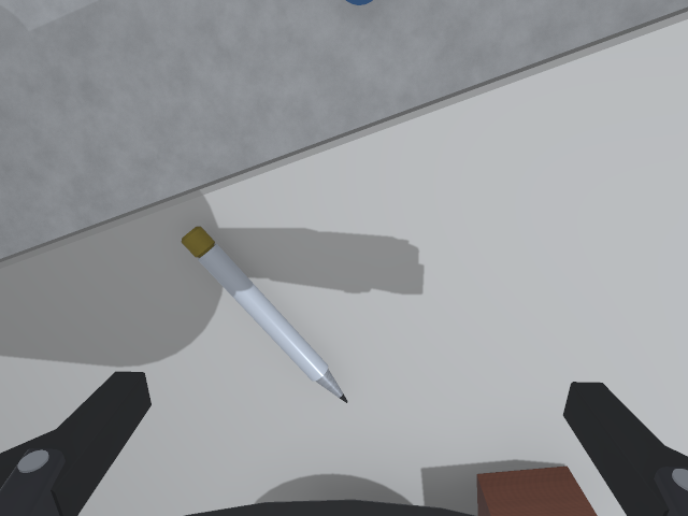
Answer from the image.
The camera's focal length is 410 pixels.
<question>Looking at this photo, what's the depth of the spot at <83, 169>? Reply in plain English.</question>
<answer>From the viewpoint of this photo, the spot at <83, 169> is 0.901m away.</answer>
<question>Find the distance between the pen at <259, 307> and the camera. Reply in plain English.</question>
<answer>Measured from the camera, the pen at <259, 307> is 0.145m away.</answer>
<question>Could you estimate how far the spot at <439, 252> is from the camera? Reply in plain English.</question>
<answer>The spot at <439, 252> has a depth from the camera of 0.146m.</answer>
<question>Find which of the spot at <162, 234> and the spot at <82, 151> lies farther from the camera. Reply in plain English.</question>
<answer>Ranking the spot at <162, 234> and the spot at <82, 151> by depth, the farther comes out as the spot at <82, 151>.</answer>
